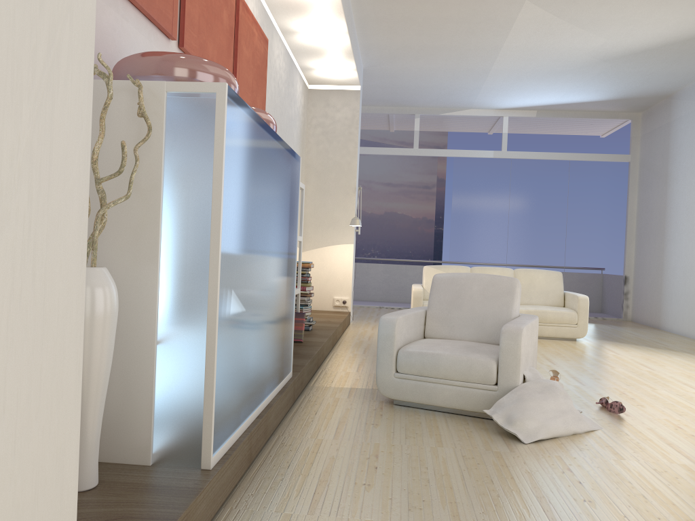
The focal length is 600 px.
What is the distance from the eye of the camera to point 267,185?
290cm

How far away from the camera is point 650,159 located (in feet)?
32.3

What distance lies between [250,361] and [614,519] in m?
1.60

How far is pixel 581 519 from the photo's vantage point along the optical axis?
89.6 inches

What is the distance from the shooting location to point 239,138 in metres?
2.37

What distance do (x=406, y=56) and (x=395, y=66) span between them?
1.53 feet

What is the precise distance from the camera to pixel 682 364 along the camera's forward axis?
5.99m

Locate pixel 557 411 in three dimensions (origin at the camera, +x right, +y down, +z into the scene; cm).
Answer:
(119, 86, 341)

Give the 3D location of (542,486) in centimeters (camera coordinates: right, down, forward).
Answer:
(84, 97, 259)

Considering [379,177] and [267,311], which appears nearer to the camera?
[267,311]

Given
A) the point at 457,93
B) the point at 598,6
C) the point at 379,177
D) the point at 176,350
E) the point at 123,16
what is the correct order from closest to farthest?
the point at 176,350, the point at 123,16, the point at 598,6, the point at 457,93, the point at 379,177

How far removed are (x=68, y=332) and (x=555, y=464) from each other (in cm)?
246

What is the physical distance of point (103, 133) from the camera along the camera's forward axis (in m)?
2.05

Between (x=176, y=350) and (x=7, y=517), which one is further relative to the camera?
(x=176, y=350)

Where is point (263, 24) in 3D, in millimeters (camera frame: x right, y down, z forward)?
(-770, -2148, 5482)

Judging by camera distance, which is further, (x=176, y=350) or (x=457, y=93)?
(x=457, y=93)

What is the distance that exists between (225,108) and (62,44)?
1.10m

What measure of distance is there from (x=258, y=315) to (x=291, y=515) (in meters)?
0.94

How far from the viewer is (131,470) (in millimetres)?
2136

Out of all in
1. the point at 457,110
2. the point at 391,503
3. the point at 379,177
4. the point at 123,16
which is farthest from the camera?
the point at 379,177

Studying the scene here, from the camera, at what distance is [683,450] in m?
3.19

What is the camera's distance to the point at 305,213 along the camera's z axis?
824 cm

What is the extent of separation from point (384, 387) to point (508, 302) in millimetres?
1061
